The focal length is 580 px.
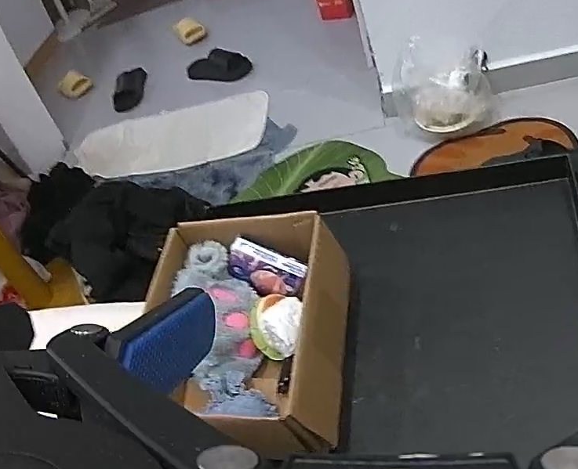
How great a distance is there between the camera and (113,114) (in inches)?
80.26

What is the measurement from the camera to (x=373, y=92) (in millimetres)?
1606

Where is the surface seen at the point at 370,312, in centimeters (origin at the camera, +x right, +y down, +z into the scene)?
(7.5, 7.4, 54.7)

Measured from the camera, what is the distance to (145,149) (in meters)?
1.79

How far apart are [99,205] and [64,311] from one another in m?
0.61

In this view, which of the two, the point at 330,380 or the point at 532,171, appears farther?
the point at 532,171

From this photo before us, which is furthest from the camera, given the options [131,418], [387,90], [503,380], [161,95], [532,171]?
[161,95]

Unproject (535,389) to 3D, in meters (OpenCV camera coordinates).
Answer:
(0.194, 0.132, 0.434)

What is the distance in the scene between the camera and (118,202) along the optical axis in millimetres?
1281

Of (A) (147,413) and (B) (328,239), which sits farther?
(B) (328,239)

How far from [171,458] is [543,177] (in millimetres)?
569

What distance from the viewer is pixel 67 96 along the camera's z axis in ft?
7.51

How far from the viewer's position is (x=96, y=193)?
1.29 m

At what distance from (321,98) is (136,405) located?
165.3cm

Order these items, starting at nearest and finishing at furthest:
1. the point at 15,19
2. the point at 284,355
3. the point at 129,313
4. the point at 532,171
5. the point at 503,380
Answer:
the point at 503,380, the point at 284,355, the point at 532,171, the point at 129,313, the point at 15,19

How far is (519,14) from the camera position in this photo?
1.27 m

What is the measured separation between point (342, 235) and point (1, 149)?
56.24 inches

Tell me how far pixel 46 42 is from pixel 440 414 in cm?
290.8

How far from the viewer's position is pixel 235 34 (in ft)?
7.07

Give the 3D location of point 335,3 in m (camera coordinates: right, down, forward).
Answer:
(0.146, -0.806, 1.929)

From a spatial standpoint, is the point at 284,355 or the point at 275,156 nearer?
the point at 284,355

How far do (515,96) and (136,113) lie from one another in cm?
126.8

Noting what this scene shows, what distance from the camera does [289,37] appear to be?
198.4cm
